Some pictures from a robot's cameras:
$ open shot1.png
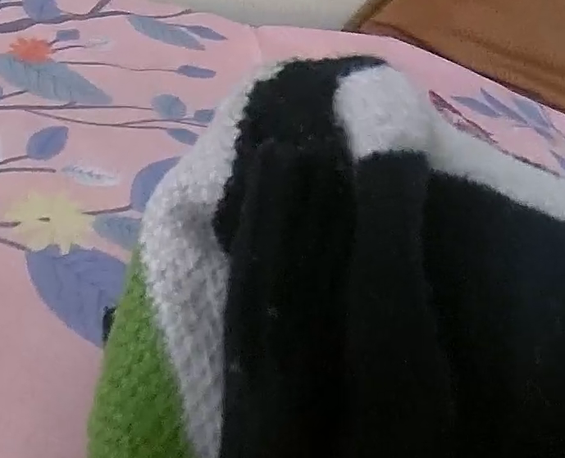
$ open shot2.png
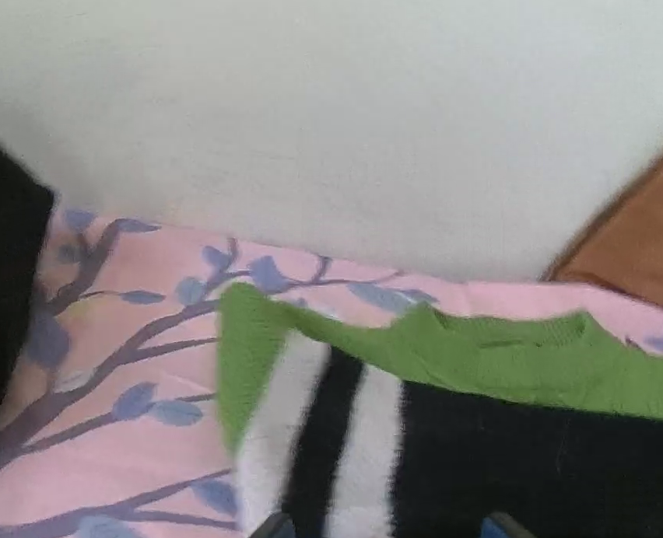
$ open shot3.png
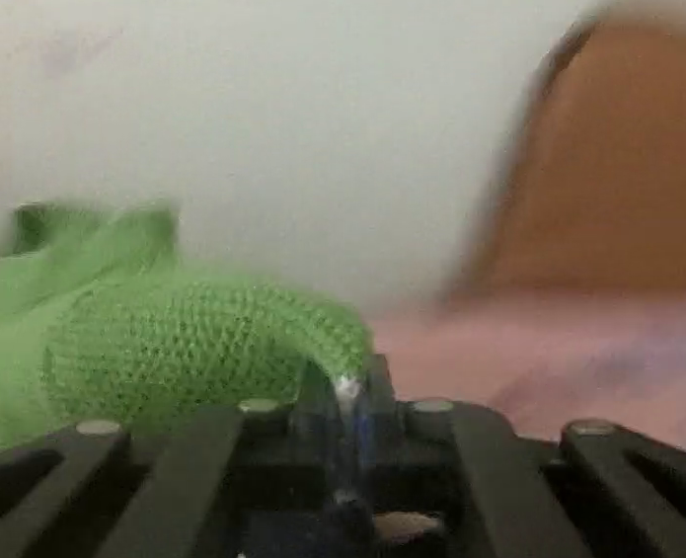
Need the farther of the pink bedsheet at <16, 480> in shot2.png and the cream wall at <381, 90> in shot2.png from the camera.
cream wall
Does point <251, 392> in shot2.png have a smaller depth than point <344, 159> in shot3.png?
Yes
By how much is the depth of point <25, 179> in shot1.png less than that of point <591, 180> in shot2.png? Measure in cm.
19.4
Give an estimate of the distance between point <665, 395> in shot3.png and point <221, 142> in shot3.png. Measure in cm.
35.2
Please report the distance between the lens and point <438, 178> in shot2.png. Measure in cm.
40.3
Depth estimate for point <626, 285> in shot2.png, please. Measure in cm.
43.6
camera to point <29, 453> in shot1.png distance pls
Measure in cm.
13.9
